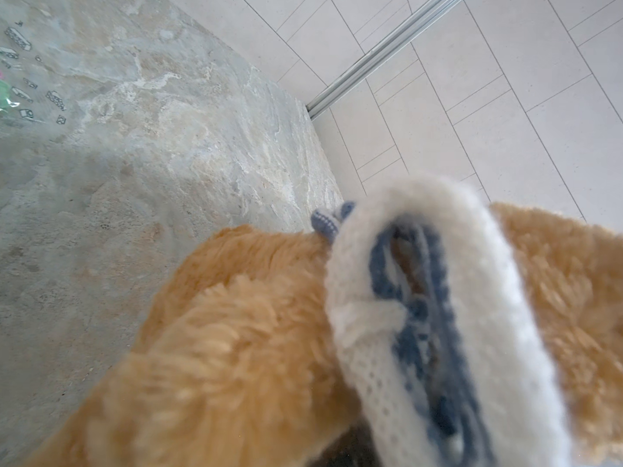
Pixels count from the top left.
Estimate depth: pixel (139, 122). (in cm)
32.5

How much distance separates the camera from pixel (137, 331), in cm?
23.0

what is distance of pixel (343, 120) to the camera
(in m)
0.858

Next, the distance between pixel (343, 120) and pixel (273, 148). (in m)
0.369

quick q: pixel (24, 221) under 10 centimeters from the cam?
no

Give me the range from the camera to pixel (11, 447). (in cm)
15.4

